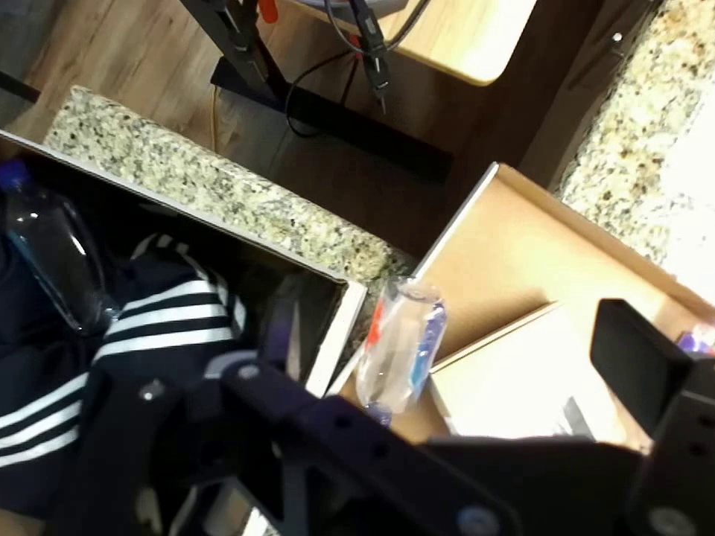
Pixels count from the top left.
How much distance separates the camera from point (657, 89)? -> 607 mm, roughly.
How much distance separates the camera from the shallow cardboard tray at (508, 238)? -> 609 mm, roughly.
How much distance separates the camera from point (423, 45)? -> 554 mm, roughly.
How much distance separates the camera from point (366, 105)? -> 1479 mm, roughly.
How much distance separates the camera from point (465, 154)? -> 1473 mm, roughly.
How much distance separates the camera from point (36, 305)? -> 512 mm, roughly.
